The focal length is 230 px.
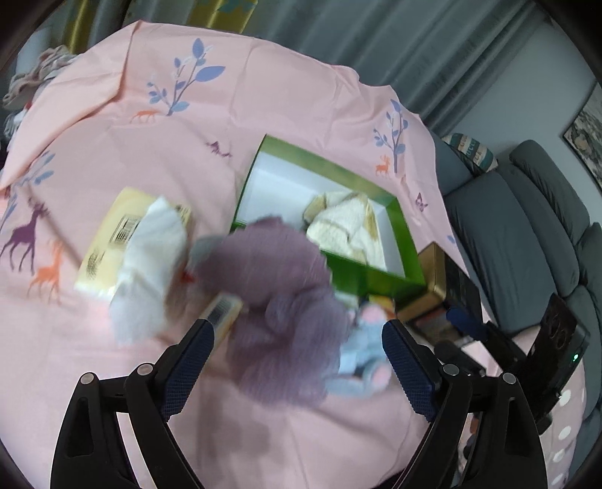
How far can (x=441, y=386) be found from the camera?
0.06 m

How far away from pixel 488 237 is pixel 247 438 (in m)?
0.95

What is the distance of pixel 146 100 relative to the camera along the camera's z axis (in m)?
0.33

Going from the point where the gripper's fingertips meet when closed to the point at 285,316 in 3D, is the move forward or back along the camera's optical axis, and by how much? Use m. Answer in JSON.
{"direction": "forward", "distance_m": 0.063}

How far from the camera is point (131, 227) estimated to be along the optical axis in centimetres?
16.5

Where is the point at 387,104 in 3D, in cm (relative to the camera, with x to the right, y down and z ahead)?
(26.1, -45.0, 53.7)

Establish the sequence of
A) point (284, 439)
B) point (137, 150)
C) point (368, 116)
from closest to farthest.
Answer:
point (284, 439) < point (137, 150) < point (368, 116)

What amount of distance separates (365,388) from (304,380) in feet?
0.23

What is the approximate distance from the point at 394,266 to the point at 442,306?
0.11 meters

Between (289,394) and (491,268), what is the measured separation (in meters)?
0.87

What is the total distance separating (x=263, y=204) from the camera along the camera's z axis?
0.34 m

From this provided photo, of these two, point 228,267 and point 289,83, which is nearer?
point 228,267

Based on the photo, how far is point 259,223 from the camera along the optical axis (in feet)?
0.66

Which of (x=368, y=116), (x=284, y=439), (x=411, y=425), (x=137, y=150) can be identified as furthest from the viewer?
(x=368, y=116)

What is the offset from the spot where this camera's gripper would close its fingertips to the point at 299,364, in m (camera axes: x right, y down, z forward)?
(0.001, 0.046, 0.031)

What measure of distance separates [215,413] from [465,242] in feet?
3.10

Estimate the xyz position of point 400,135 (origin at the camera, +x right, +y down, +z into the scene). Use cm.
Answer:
(29.4, -35.2, 56.0)

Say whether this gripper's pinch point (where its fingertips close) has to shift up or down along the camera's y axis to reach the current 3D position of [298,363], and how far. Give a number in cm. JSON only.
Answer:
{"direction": "down", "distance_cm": 4.5}

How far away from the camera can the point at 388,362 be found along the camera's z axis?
191mm

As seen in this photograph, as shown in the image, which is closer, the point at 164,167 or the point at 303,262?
the point at 303,262

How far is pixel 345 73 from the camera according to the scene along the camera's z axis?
472 mm

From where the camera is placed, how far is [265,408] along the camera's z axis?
7.23 inches

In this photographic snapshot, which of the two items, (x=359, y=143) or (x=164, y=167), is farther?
(x=359, y=143)

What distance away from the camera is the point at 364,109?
52.3cm

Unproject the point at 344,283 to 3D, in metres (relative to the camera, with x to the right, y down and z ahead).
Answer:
(0.057, 0.033, 0.285)

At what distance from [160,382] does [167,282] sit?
0.412 feet

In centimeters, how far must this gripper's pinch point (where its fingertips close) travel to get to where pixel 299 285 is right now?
9.0
